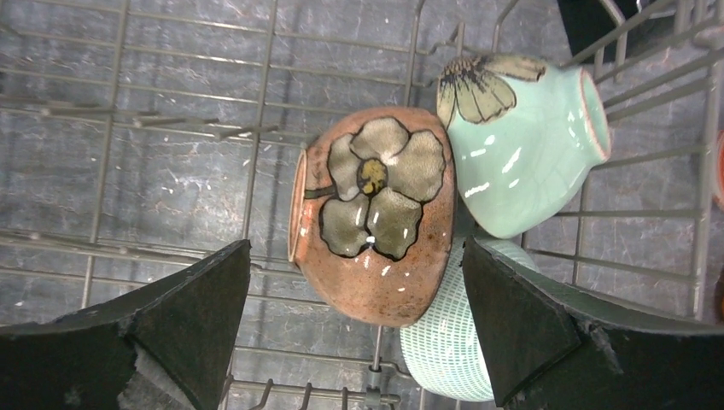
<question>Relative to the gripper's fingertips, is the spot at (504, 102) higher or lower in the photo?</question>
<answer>The spot at (504, 102) is higher in the photo.</answer>
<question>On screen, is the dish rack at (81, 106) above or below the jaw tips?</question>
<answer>In the 2D image, the dish rack at (81, 106) is above the jaw tips.</answer>
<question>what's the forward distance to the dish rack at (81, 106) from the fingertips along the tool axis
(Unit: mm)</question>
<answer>Roughly 172 mm ahead of the tips.</answer>
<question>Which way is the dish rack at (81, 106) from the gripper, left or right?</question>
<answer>Hmm, left.</answer>
